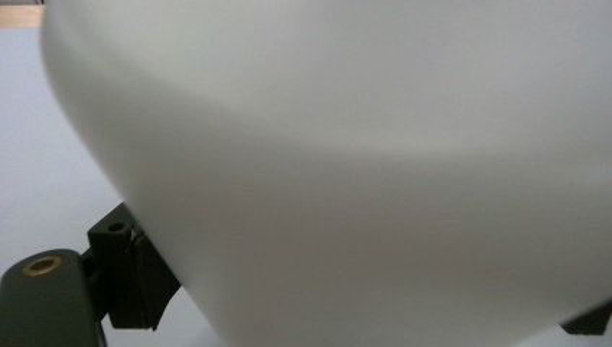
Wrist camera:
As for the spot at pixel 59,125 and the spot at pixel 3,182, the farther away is the spot at pixel 59,125.
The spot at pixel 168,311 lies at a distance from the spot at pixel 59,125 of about 15.3 cm.
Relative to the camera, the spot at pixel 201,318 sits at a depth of 14.9 cm.
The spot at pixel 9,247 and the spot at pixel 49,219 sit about 2.0 cm from each other.
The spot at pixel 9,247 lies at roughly 15.0 cm from the camera.
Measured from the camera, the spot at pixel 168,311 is 14.7 cm away.
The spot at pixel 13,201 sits 16.6 cm from the camera.
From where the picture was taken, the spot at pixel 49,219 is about 16.4 cm away.
